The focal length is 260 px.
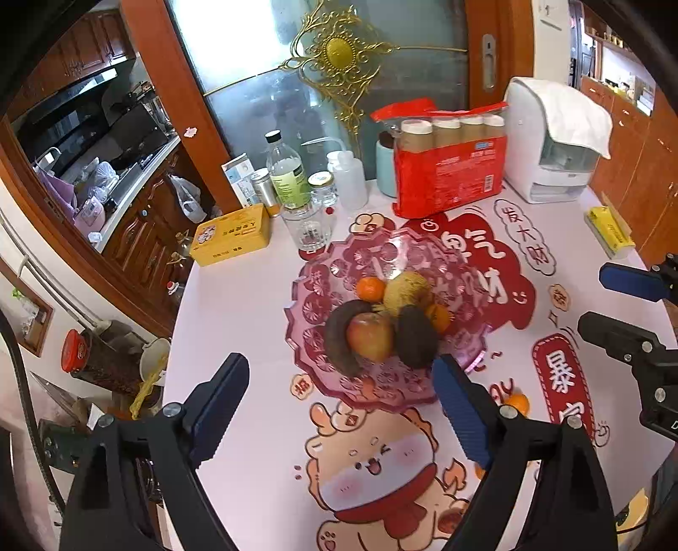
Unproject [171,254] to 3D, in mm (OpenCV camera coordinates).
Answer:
(-1026, -206, 1374)

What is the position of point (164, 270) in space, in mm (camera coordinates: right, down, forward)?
(-1014, -98, 1284)

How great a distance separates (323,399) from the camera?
343 millimetres

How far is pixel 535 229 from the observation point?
435 millimetres

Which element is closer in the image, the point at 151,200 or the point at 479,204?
the point at 479,204

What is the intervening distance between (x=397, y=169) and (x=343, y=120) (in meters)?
0.21

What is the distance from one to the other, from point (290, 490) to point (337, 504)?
0.220 feet

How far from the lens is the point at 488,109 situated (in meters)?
0.37

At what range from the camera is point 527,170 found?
0.42 metres

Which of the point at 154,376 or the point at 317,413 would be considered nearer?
the point at 317,413

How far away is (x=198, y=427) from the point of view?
0.213 feet

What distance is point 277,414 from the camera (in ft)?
1.11

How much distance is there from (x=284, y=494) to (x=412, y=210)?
533mm

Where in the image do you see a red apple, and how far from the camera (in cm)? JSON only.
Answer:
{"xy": [370, 339], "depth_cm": 31.5}

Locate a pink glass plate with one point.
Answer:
(305, 339)

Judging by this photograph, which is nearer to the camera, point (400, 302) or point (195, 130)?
point (400, 302)

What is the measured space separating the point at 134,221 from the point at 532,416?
66.54 inches

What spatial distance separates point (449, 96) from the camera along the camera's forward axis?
454mm

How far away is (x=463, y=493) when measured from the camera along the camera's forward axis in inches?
8.95

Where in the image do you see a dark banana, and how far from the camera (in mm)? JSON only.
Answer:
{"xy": [335, 339], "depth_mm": 332}
